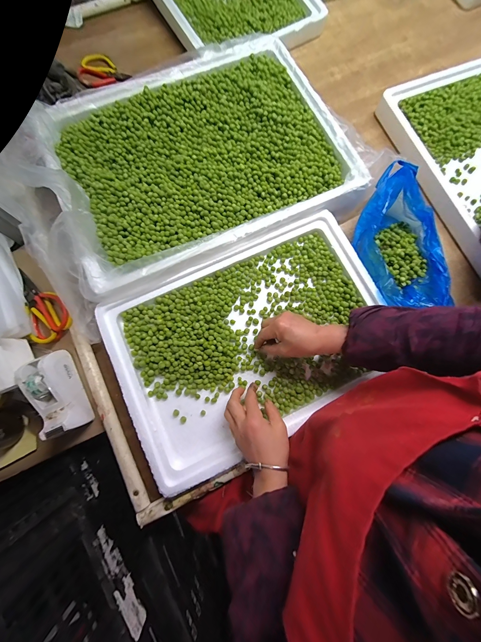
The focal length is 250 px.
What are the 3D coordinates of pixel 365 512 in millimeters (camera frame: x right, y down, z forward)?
(89, 136, 179)

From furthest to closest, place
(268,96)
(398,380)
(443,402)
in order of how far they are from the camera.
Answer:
(268,96)
(398,380)
(443,402)

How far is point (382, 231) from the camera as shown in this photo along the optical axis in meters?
0.56

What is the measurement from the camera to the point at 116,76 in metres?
0.65

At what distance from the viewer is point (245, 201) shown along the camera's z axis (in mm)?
519

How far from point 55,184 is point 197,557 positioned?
0.97m

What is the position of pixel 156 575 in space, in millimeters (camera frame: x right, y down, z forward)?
(-156, 474, 468)

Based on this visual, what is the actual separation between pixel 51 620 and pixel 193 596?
328mm

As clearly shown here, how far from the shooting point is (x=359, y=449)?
0.749ft

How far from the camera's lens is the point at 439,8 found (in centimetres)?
73.4

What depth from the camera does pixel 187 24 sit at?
2.087 feet

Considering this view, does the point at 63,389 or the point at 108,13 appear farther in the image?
the point at 108,13

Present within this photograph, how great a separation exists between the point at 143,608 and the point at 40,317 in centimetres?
53.4

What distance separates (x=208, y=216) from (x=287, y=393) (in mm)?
385

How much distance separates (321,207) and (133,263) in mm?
390

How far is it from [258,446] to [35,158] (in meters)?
0.65

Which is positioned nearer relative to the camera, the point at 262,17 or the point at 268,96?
the point at 268,96

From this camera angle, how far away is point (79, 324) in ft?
1.53

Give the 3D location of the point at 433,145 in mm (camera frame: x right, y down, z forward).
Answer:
(453, -411, 590)

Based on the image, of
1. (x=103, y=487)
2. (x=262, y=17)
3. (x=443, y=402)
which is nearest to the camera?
(x=443, y=402)

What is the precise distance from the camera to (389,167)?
1.655 feet

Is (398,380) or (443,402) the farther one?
(398,380)

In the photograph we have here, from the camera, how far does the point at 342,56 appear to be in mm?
690
